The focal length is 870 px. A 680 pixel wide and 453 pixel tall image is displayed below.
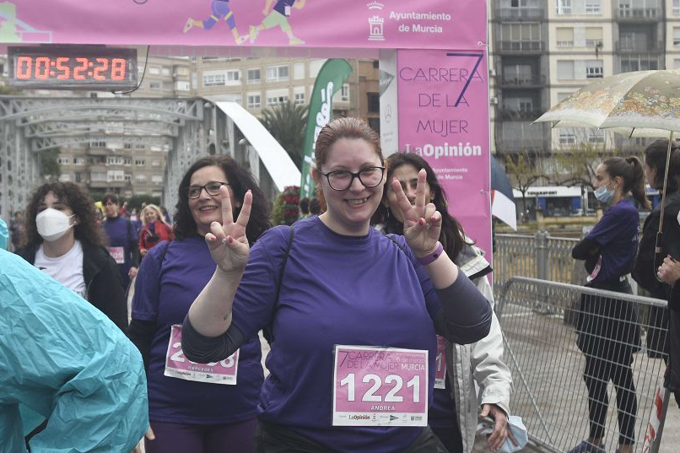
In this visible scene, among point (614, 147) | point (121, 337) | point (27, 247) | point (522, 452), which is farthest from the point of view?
point (614, 147)

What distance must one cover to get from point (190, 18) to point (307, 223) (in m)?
4.66

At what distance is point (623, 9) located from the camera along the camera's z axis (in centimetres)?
7140

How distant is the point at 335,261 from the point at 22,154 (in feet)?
146

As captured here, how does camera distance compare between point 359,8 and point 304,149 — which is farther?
point 304,149

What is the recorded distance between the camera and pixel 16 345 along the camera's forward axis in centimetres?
181

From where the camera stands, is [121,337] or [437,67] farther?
[437,67]

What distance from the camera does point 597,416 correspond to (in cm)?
530

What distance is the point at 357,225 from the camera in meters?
2.48

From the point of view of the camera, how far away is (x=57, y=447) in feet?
6.01

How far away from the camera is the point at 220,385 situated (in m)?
3.45

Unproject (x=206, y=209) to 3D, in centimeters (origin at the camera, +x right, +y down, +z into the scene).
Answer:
(-57, -7, 370)

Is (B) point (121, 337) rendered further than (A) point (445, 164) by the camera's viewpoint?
No

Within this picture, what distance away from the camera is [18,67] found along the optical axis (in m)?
6.74

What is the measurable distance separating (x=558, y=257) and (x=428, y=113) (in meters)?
4.68

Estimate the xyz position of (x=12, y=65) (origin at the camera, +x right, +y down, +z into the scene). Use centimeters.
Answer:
(-258, -127, 679)

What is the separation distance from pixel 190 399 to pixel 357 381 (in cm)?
130

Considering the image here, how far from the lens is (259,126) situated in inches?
1158

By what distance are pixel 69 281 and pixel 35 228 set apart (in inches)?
21.2

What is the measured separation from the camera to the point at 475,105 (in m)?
7.26

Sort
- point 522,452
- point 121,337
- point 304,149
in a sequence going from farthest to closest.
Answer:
point 304,149 → point 522,452 → point 121,337

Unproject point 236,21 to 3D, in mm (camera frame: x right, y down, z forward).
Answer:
(-820, -1627, 6858)

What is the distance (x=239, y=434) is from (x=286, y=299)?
126 centimetres
